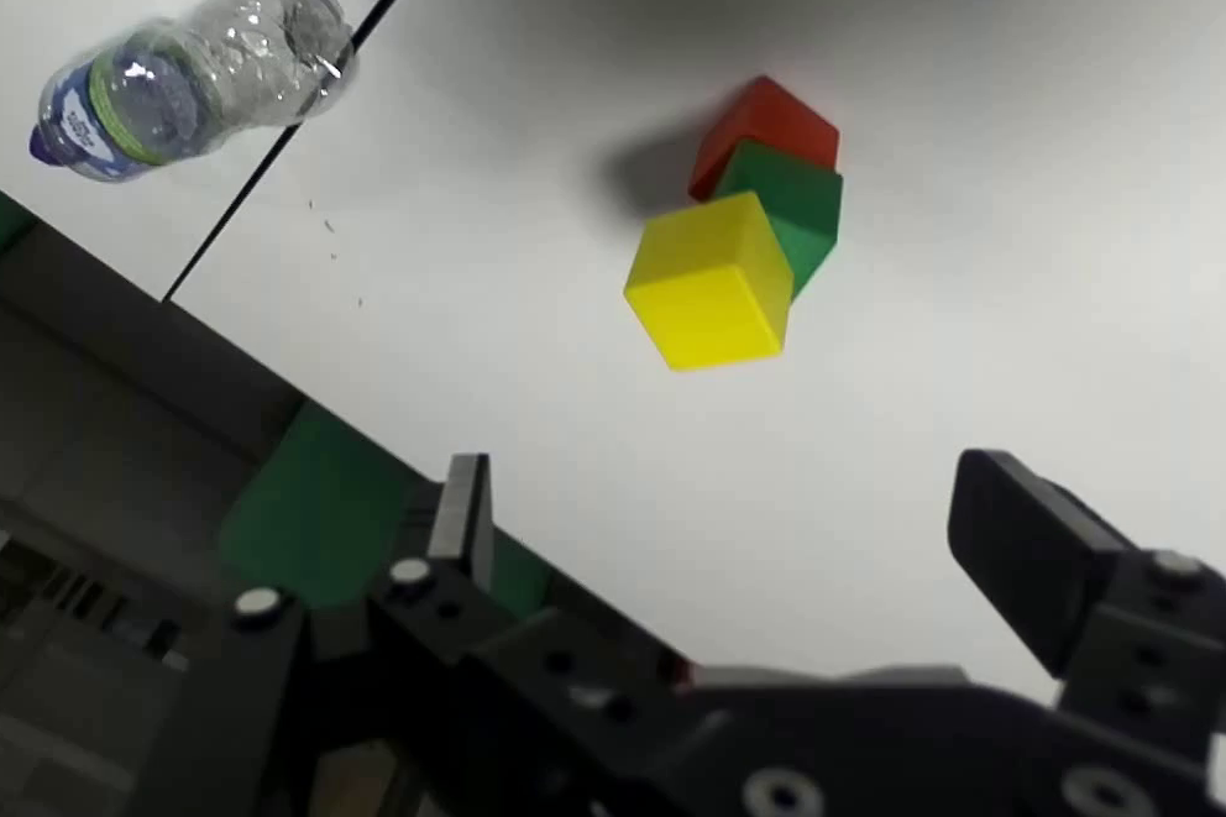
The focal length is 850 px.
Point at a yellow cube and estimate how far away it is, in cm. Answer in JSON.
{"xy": [708, 289], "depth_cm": 32.8}
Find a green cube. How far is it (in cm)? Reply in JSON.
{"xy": [796, 188], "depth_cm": 37.3}
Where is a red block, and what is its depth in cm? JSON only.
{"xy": [769, 116], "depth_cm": 39.9}
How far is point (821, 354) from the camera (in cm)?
53.4
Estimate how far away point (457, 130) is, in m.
0.486
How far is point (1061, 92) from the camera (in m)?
0.374
